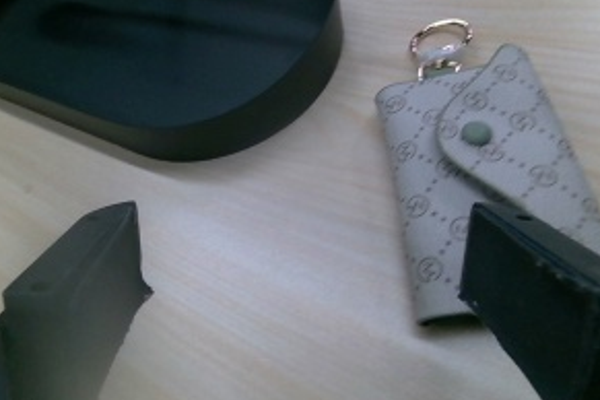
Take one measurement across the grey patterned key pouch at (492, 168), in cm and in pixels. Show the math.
True size ≈ 6.0 cm
Edge pixels: (401, 200), (568, 142)
Size in pixels = √((568 − 401)² + (200 − 142)²) = 177 px
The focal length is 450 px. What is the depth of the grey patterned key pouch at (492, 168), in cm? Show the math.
Distance = focal length × true size / size in pixels = 450 × 6.0 / 177 = 15.3 cm
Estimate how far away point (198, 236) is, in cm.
20.5
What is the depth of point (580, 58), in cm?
19.6
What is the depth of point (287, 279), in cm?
18.4
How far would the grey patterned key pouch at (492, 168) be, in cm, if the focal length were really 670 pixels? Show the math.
Distance = focal length × true size / size in pixels = 670 × 6.0 / 177 = 22.7 cm
